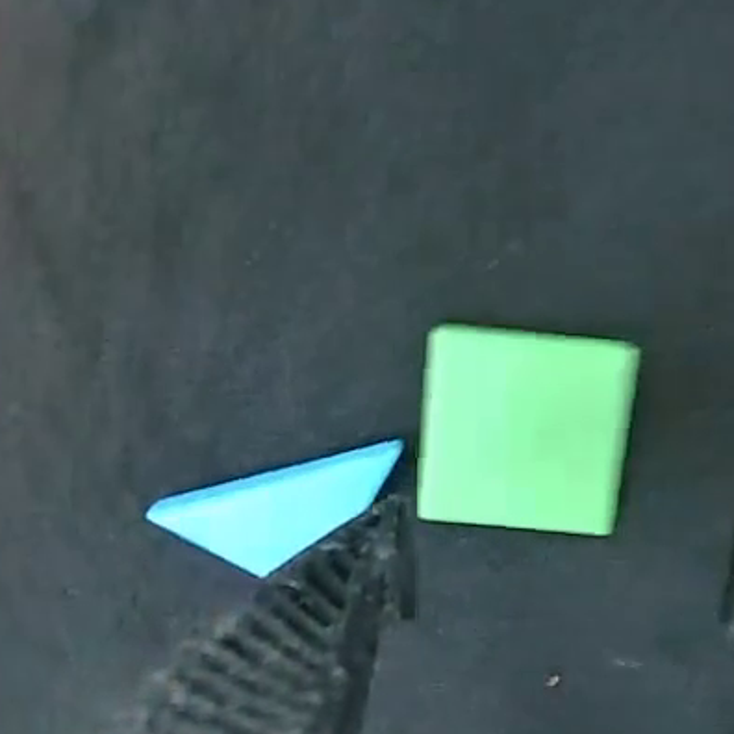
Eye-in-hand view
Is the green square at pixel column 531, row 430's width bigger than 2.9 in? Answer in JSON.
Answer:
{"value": false}
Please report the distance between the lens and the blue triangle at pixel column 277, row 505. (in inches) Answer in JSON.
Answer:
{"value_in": 6.1}
